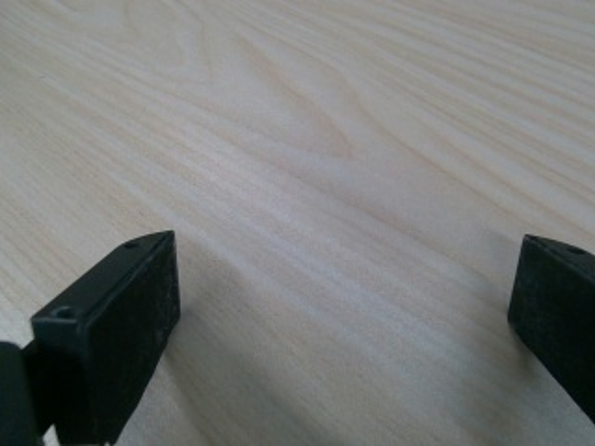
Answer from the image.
Question: Estimate how far from the lens the spot at (95, 39) is.
[1] 250 mm
[2] 95 mm
[3] 407 mm
[4] 154 mm
Answer: 4

Question: Depth estimate for the spot at (175, 220), please.
[1] 205 mm
[2] 117 mm
Answer: 2

Question: Which is further into the scene, the spot at (463, 131) or the spot at (140, 419)?
[1] the spot at (140, 419)
[2] the spot at (463, 131)
Answer: 2

Question: What's the z-distance of the spot at (441, 104) from the camera?
[1] 136 mm
[2] 249 mm
[3] 457 mm
Answer: 1

Question: Tell me how far into the scene the spot at (577, 164) sits, measured from the camera.
[1] 258 mm
[2] 124 mm
Answer: 2

Question: how far away is the spot at (374, 86) from the camera in this shot
[1] 140 mm
[2] 92 mm
Answer: 1

